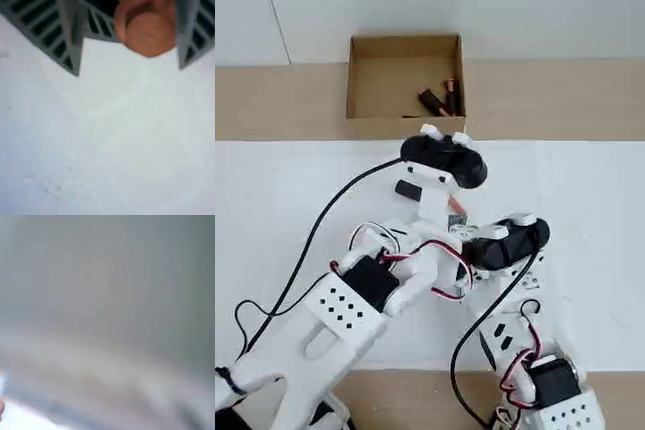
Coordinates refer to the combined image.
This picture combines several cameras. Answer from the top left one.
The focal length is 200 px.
[request] Which of pixel column 127, row 86 and pixel column 42, row 141 is at the greater distance from the camera?
[reply] Pixel column 127, row 86
[request] Which of pixel column 0, row 173 and pixel column 106, row 66 is at the greater distance from the camera?
[reply] Pixel column 106, row 66
[request] Pixel column 127, row 86 and pixel column 120, row 83: distance? Give it in cm. A rough figure will do.
[reply] 1 centimeter
[request] how far between pixel column 42, row 141 and pixel column 0, row 173
Give it in cm. A rough figure will do.
[reply] 5 centimeters
[request] Where along the depth axis is pixel column 180, row 130, counting from the camera? Give it in cm. A rough figure will do.
[reply] 25 centimeters
[request] Report the depth value at pixel column 102, row 107. Give it in cm. A rough figure will do.
[reply] 23 centimeters
[request] Q: distance between pixel column 102, row 107 and pixel column 180, row 130? Give it in cm. A rough figure will do.
[reply] 10 centimeters
